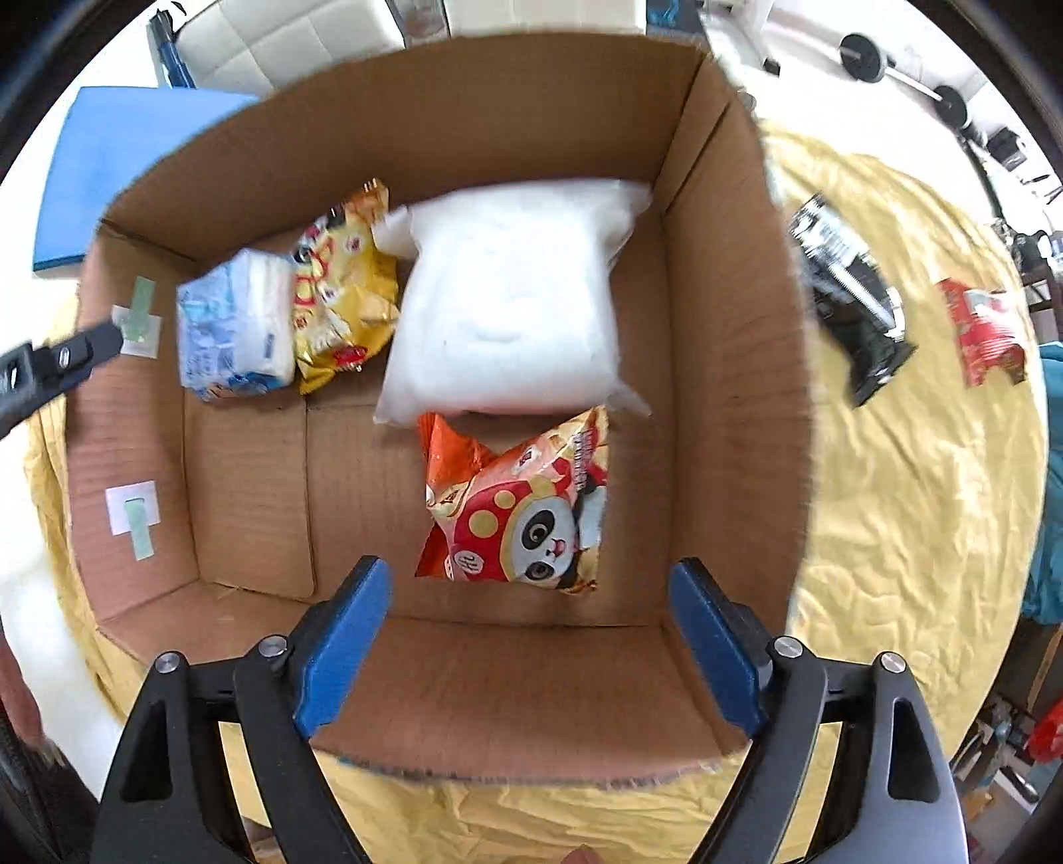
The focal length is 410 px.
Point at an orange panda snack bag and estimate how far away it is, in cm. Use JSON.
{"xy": [522, 514], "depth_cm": 13.7}
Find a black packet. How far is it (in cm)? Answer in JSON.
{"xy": [862, 310], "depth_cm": 15.4}
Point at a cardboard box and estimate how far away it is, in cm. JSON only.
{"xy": [511, 682], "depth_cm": 15.0}
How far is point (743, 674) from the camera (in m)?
0.063
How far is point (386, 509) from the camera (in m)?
0.192
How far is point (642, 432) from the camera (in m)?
0.178
